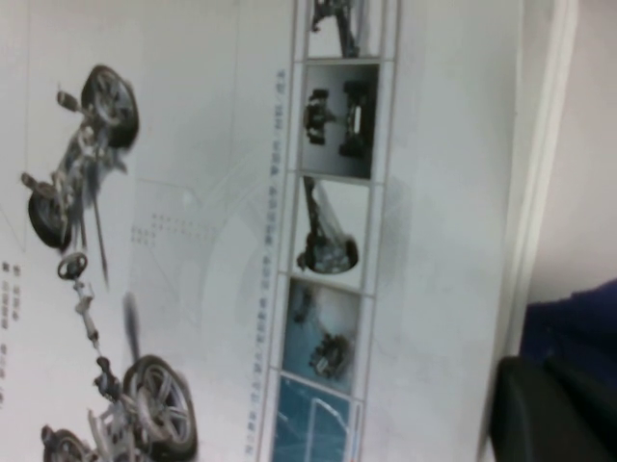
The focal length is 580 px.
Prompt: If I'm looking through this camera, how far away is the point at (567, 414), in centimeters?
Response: 9.1 cm

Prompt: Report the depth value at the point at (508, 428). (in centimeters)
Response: 10.7 cm

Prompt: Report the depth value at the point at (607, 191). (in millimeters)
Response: 117 mm

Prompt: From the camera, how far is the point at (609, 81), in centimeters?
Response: 11.4 cm

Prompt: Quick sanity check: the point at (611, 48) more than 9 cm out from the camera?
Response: Yes

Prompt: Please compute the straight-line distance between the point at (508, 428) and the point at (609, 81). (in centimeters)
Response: 6.9 cm

